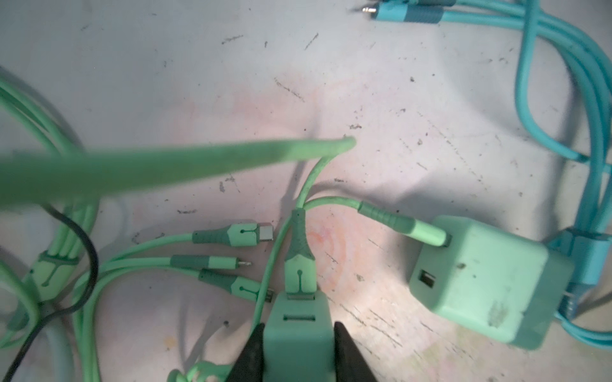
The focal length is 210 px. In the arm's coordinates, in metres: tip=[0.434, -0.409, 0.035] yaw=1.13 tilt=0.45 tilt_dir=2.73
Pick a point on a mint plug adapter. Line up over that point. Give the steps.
Mint plug adapter: pixel (298, 344)
Where the gripper would land: (295, 333)
Error right in the image ~ 0.002 m
Error up in the image ~ 0.008 m, after correcting for the viewing angle (in raw pixels, the point is below the landing spot)
Image right, in the arm's axes = (cos(yaw), sin(yaw)) = (cos(1.13), sin(1.13)) = (0.427, 0.904)
Image up, in the arm's axes = (-sin(yaw), cos(yaw)) = (-0.904, 0.427)
Move = error right * image right + error up * image up = 0.002 * (0.427, 0.904) + 0.008 * (-0.904, 0.427) = (-0.006, 0.005) m
Target = tip + move = (0.434, -0.409) + (-0.006, 0.005) = (0.428, -0.404) m
Length of the move = sqrt((-0.006)**2 + 0.005**2) = 0.008 m
Lined up already (within 0.02 m)? 0.008 < 0.02, so yes
